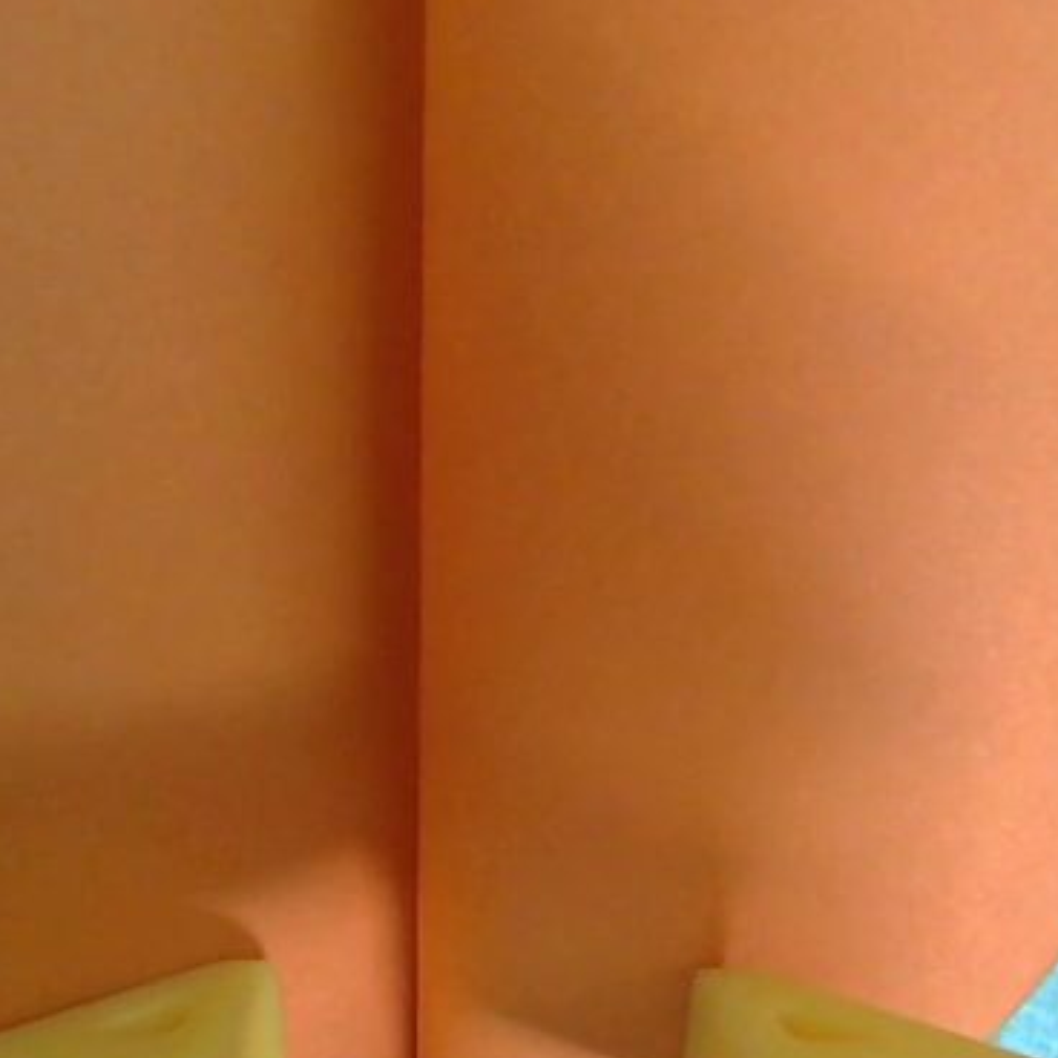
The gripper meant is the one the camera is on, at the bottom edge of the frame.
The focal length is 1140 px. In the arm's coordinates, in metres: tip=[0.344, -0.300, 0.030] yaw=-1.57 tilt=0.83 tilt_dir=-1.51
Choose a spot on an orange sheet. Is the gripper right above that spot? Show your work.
Orange sheet: pixel (803, 668)
Going straight down, the gripper lands at: (470, 1007)
Error right in the image ≈ 0.024 m
Error up in the image ≈ 0.028 m
Image right, in the arm's axes = (cos(yaw), sin(yaw)) = (cos(-1.57), sin(-1.57)) = (0.001, -1.000)
Image up, in the arm's axes = (-sin(yaw), cos(yaw)) = (1.000, 0.001)
Move = error right × image right + error up × image up = 0.024 × (0.001, -1.000) + 0.028 × (1.000, 0.001) = (0.028, -0.024) m
Target = tip + move = (0.344, -0.300) + (0.028, -0.024) = (0.372, -0.324) m
Length of the move = √(0.028² + (-0.024)²) = 0.037 m
Lined up (within 0.02 m)? 0.037 ≥ 0.02, so no
